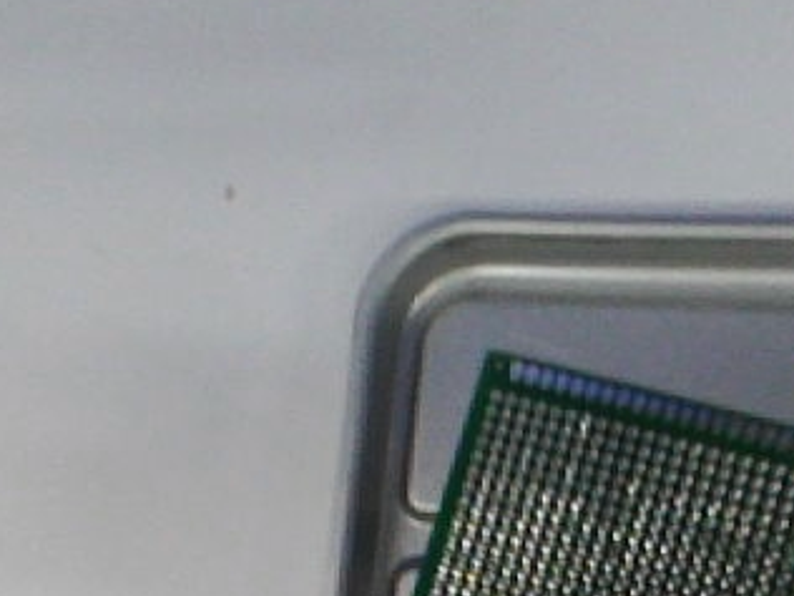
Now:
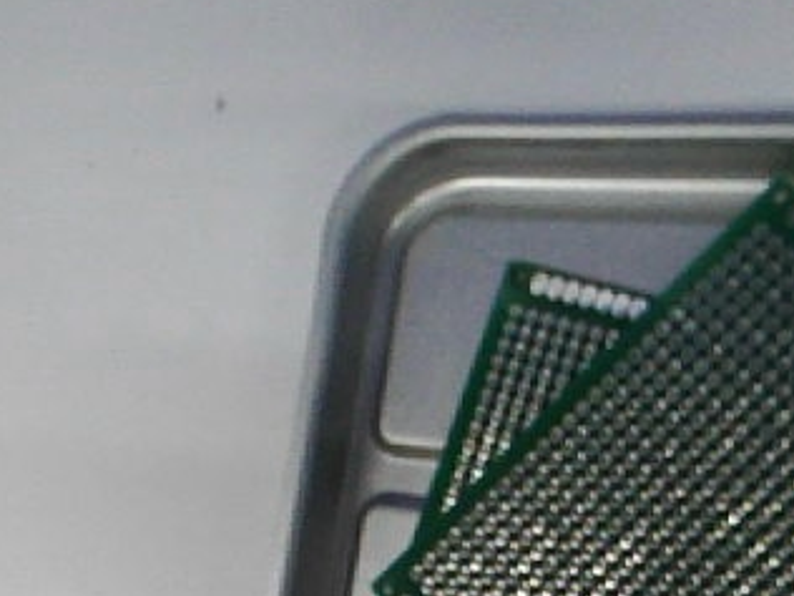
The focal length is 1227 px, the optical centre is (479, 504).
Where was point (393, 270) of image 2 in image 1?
[413, 350]
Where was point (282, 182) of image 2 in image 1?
[297, 268]
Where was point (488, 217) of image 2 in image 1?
[502, 303]
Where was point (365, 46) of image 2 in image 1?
[372, 143]
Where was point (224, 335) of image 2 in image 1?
[246, 412]
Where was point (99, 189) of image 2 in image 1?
[108, 274]
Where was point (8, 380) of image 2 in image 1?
[21, 459]
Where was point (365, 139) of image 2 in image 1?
[377, 229]
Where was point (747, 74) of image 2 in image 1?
[733, 178]
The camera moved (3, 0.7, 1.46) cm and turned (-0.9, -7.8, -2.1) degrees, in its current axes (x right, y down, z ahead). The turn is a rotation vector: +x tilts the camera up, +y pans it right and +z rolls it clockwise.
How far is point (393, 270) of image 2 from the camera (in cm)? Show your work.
Match in image 1: (413, 350)
Lens distortion: small
With the camera's turn undone = (413, 350) rotated by (0.9, 7.8, 2.1) degrees = (586, 331)
Shift in x = 586 - 393 = 193 px
Pixels from centre = 586 - 479 = 107 px
Depth = (focal length * move right - pixels from centre * move ahead) / shift = (1227 * 3 - 107 * 1.46) / 193 = (3681 - 156.22) / 193 = 3524.78 / 193 = 18.3 cm
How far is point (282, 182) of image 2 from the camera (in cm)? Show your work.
Match in image 1: (297, 268)
Lens distortion: small
With the camera's turn undone = (297, 268) rotated by (0.9, 7.8, 2.1) degrees = (474, 247)
Shift in x = 474 - 282 = 192 px
Pixels from centre = 474 - 479 = -5 px
Depth = (focal length * move right - pixels from centre * move ahead) / shift = (1227 * 3 - (-5) * 1.46) / 192 = (3681 - (-7.3)) / 192 = 3688.3 / 192 = 19.2 cm
